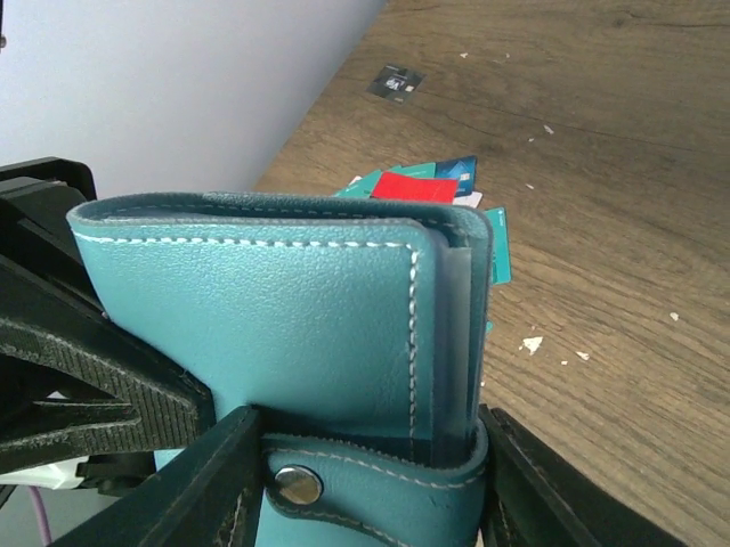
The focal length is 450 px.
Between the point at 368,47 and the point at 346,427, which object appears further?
the point at 368,47

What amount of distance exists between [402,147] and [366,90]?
5.60 inches

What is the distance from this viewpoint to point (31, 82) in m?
0.530

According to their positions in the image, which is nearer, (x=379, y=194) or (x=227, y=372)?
(x=227, y=372)

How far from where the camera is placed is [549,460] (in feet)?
0.226

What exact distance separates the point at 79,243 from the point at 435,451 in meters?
0.079

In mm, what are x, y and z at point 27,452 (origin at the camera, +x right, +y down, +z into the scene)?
(-81, 43, 106)

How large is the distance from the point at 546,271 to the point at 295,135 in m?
0.457

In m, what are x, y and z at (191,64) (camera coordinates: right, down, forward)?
(-0.247, -0.301, 0.634)

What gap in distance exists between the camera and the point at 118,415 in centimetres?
10.2

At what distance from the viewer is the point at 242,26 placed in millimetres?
657

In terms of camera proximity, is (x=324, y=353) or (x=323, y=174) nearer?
(x=324, y=353)

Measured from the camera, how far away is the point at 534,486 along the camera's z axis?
0.066m

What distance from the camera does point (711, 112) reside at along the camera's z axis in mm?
398

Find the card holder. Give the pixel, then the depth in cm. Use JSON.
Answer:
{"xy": [251, 319], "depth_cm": 8.1}

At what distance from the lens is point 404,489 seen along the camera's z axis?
0.080 m

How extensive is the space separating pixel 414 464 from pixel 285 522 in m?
0.036

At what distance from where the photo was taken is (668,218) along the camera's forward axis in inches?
15.04
